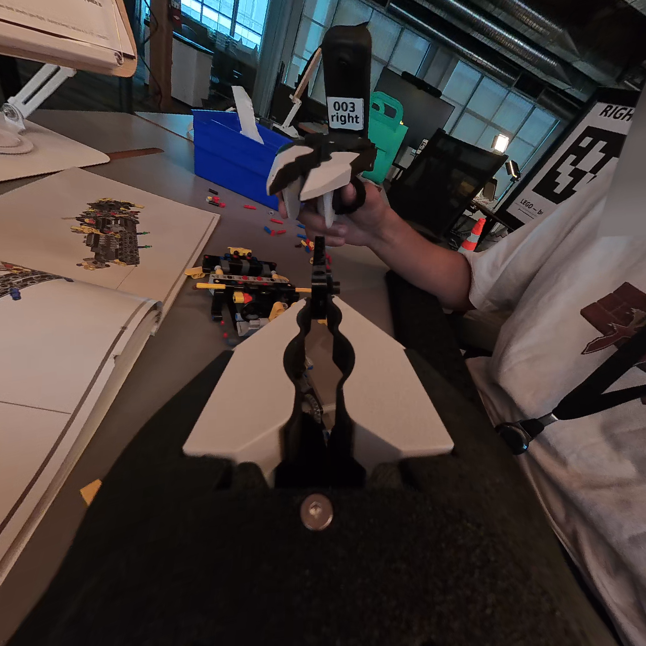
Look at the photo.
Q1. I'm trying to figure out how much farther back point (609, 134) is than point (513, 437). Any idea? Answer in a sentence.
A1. My estimate is 29 cm.

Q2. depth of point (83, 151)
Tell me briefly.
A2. Maybe 41 cm.

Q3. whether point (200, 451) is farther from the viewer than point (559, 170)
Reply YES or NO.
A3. NO

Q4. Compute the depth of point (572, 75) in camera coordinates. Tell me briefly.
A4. Somewhere near 418 cm.

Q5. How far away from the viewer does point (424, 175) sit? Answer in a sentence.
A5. The camera is 134 cm from point (424, 175).

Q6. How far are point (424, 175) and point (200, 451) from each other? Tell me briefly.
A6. Just about 157 cm.

